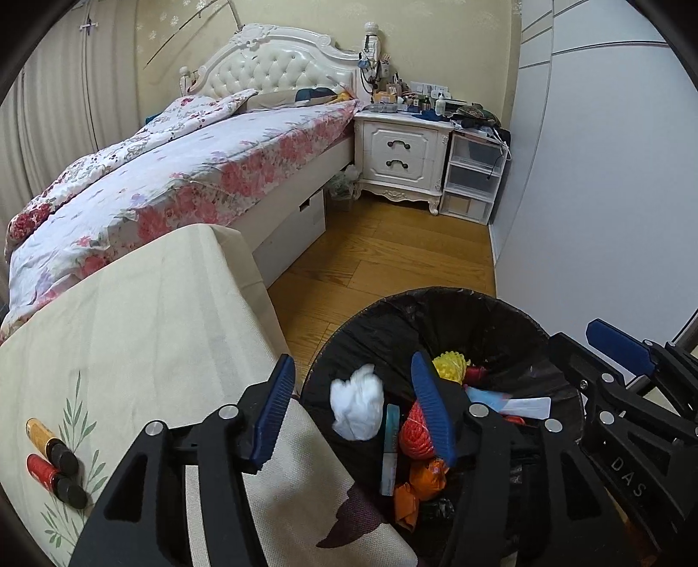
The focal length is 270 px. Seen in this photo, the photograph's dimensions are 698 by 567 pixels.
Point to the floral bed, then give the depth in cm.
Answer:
[183,175], 49.6 cm

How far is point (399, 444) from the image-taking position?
222 millimetres

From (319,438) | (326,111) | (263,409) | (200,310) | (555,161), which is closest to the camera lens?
(263,409)

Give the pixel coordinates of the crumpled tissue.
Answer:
(357, 408)

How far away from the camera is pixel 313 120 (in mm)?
950

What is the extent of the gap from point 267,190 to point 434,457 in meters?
0.835

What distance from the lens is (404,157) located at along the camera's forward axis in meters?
1.312

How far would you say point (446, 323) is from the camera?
0.986 ft

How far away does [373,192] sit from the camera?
1514 millimetres

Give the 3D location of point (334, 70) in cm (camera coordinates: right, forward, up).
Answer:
(-12.0, 130.7, 147.4)

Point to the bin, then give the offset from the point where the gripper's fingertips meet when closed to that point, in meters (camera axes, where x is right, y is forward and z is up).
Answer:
(488, 319), offset (0.157, 0.150, 0.005)

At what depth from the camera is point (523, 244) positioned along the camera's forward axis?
2.689 feet

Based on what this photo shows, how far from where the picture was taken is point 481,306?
0.913ft

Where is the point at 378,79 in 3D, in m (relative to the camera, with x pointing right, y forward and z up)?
(0.163, 1.308, 1.376)

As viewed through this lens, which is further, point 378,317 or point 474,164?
point 474,164

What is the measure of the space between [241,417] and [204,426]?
0.013 meters

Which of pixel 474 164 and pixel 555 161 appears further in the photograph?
pixel 474 164

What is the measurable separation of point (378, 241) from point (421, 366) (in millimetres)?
1222

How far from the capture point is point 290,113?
1.047 meters

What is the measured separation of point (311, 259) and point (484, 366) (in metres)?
0.996
